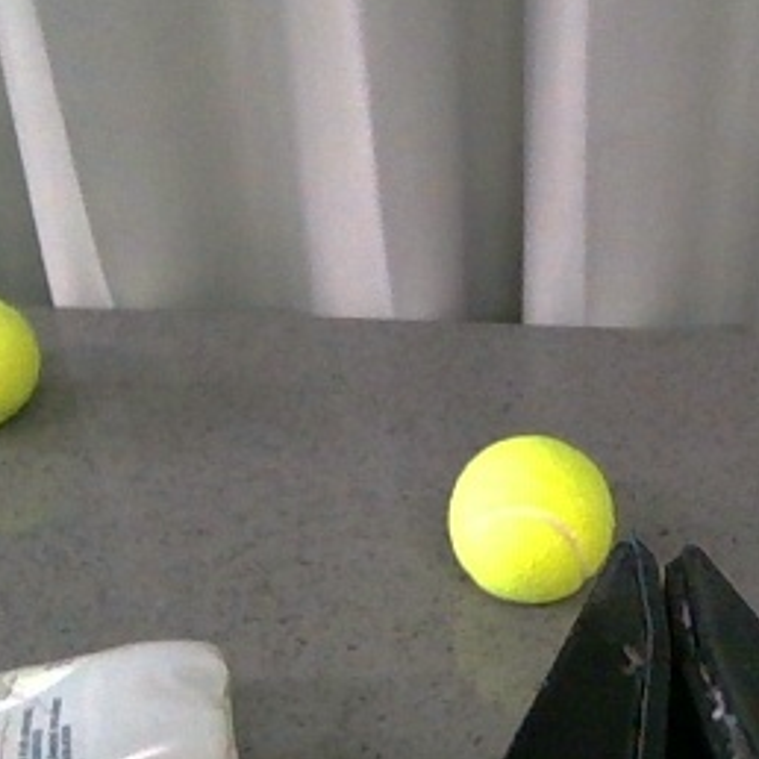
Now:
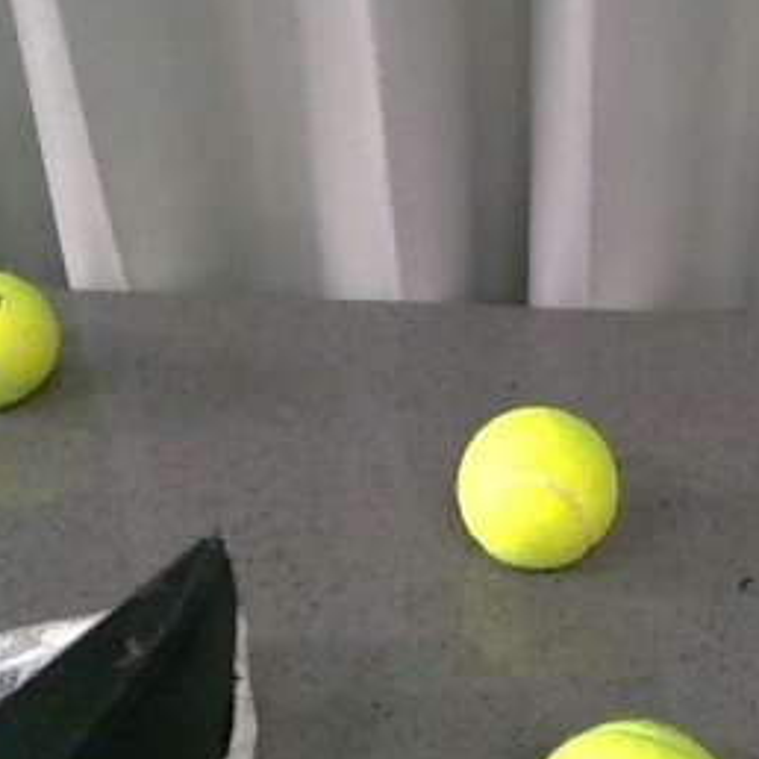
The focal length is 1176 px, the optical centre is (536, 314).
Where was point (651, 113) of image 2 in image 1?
[648, 127]
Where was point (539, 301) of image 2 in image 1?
[534, 318]
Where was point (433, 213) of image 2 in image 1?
[425, 229]
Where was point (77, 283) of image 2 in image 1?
[61, 300]
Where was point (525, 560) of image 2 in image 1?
[518, 594]
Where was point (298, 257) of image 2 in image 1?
[287, 273]
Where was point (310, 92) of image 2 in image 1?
[298, 106]
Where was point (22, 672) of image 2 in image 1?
out of view
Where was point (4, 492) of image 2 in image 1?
out of view
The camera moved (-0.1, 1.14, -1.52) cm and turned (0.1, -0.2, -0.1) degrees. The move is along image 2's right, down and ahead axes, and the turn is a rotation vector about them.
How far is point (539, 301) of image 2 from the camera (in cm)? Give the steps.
In image 1: (534, 318)
Lens distortion: small
Corrected for the turn = (534, 318) rotated by (-0.1, 0.2, 0.1) degrees = (538, 320)
Parallax in y = 320 - 301 = 19 px
Pixels from centre = 320 - 314 = 6 px
Depth = (focal length * move down - pixels from centre * move ahead) / parallax = (1176 * 1.14 - 6 * (-1.52)) / 19 = (1340.64 - (-9.12)) / 19 = 1349.76 / 19 = 71.0 cm
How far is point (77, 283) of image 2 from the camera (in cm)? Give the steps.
In image 1: (61, 300)
Lens distortion: small
Corrected for the turn = (61, 300) rotated by (-0.1, 0.2, 0.1) degrees = (66, 301)
Parallax in y = 301 - 283 = 18 px
Pixels from centre = 301 - 314 = -13 px
Depth = (focal length * move down - pixels from centre * move ahead) / parallax = (1176 * 1.14 - (-13) * (-1.52)) / 18 = (1340.64 - 19.76) / 18 = 1320.88 / 18 = 73.4 cm
